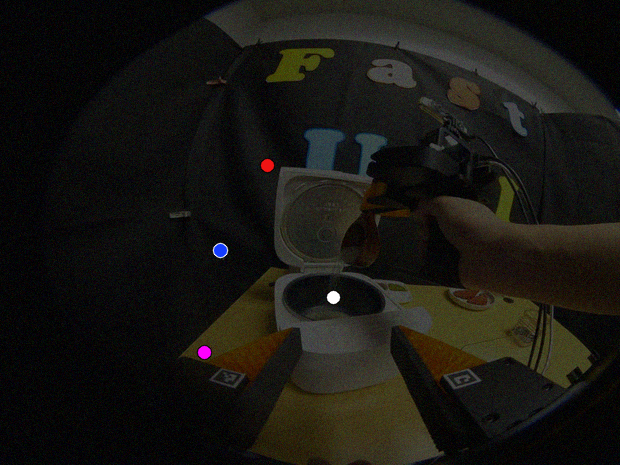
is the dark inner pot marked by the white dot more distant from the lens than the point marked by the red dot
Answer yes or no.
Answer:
No
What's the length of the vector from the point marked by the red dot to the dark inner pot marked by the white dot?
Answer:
60.7 cm
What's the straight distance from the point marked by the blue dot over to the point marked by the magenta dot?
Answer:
60.5 cm
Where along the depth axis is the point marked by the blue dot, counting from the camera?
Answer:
86.9 cm
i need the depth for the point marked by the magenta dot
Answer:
31.9 cm
